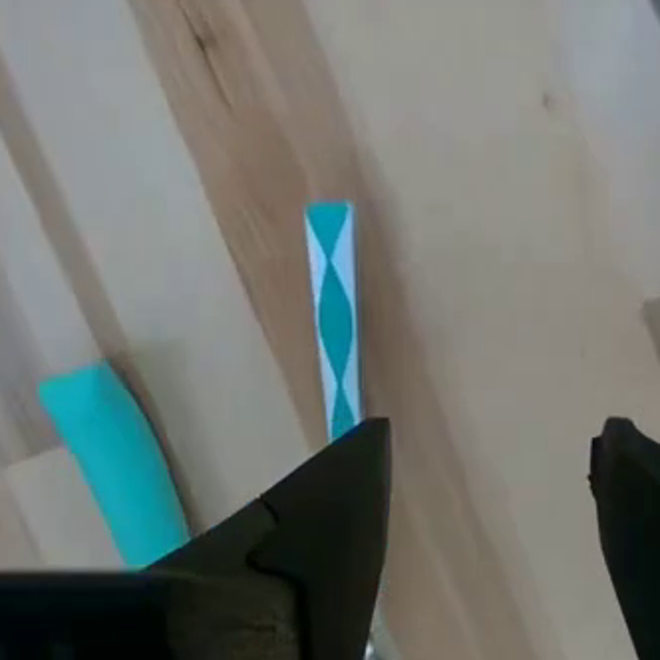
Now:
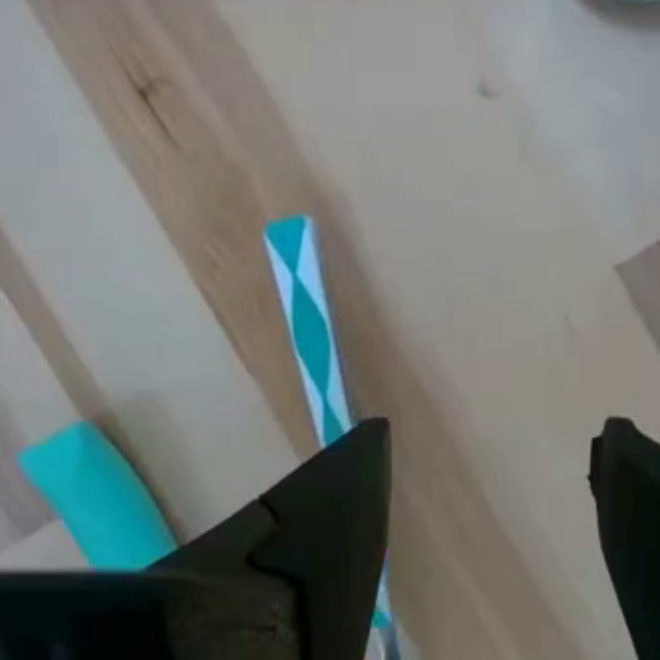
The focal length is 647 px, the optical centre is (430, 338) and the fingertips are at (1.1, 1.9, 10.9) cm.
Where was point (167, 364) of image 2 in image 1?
[190, 319]
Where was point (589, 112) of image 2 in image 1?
[648, 144]
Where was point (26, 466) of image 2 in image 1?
[42, 393]
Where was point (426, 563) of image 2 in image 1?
[407, 554]
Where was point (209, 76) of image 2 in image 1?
[271, 41]
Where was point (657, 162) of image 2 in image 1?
out of view
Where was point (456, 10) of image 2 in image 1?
[535, 15]
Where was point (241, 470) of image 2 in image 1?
[246, 427]
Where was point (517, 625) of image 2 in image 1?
[485, 621]
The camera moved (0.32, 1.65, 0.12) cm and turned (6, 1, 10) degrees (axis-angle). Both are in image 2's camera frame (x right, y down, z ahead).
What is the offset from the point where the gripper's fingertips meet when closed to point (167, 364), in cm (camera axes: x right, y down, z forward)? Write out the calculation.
Match in image 1: (190, 319)
Lens distortion: small
Corrected for the turn = (190, 319) rotated by (-6, -1, -10) degrees = (182, 430)
Parallax in y = 430 - 364 = 66 px
Pixels from centre = 430 - 338 = 92 px
Depth = (focal length × move down - pixels from centre × move ahead) / parallax = (647 × 1.65 - 92 × 0.12) / 66 = (1067.55 - 11.04) / 66 = 1056.51 / 66 = 16.0 cm
Right of the camera = (x - centre x) × depth / focal length = (167 - 430) × 16.0 / 647 = -6.5 cm
Down from the camera = (y - centre y) × depth / focal length = (364 - 338) × 16.0 / 647 = 0.6 cm
From the fingertips = (right, down, depth) - fingertips = (-6.5, 0.6, 16.0) - (1.1, 1.9, 10.9) = (-7.6, -1.3, 5.1) cm
Between the fingers? no
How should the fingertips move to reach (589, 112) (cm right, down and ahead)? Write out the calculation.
Match in image 1: (648, 144)
Lens distortion: small
Corrected for the turn = (648, 144) rotated by (-6, -1, -10) degrees = (600, 184)
Parallax in y = 184 - 112 = 72 px
Pixels from centre = 184 - 338 = -154 px
Depth = (focal length × move down - pixels from centre × move ahead) / parallax = (647 × 1.65 - (-154) × 0.12) / 72 = (1067.55 - (-18.48)) / 72 = 1086.03 / 72 = 15.1 cm
Right of the camera = (x - centre x) × depth / focal length = (589 - 430) × 15.1 / 647 = 3.7 cm
Down from the camera = (y - centre y) × depth / focal length = (112 - 338) × 15.1 / 647 = -5.3 cm
From the fingertips = (right, down, depth) - fingertips = (3.7, -5.3, 15.1) - (1.1, 1.9, 10.9) = (2.6, -7.2, 4.2) cm
Between the fingers? no
